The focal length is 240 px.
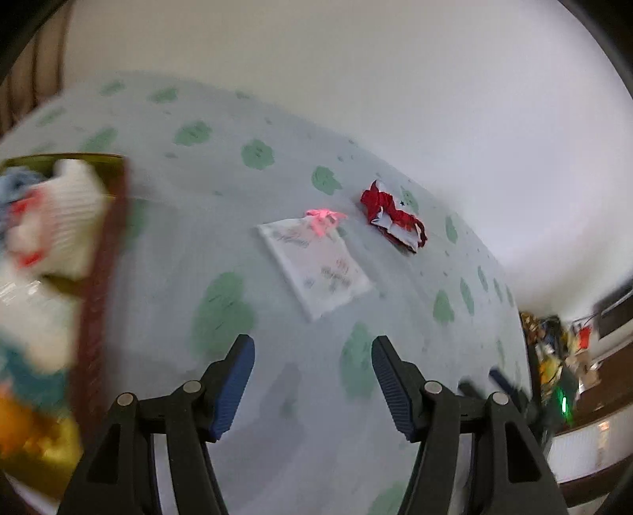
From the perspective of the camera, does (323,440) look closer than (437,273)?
Yes

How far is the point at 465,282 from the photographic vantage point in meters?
0.394

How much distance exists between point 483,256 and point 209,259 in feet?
2.020

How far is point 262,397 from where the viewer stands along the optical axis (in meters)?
0.158

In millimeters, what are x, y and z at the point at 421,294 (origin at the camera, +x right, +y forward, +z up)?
(148, 303, -31)

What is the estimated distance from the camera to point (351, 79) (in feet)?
0.991

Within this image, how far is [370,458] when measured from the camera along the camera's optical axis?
16.5cm

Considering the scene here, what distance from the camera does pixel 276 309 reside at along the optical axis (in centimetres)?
19.8

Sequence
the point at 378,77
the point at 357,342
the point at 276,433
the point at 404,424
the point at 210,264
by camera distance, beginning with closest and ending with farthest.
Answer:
the point at 404,424
the point at 276,433
the point at 210,264
the point at 357,342
the point at 378,77

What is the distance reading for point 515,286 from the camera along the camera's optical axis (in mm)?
657

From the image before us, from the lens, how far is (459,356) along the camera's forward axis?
0.938 ft

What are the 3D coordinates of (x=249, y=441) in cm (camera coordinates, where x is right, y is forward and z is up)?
(-4.4, 13.7, -11.8)

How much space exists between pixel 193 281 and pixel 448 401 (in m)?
0.181

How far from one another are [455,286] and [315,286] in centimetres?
28.1

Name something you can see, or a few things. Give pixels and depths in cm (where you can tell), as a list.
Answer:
- pink bow (320, 219): 26.6 cm
- red tin box (98, 277)

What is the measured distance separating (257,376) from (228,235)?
12.4cm

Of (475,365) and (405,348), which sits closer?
(405,348)

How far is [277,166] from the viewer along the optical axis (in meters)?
0.290
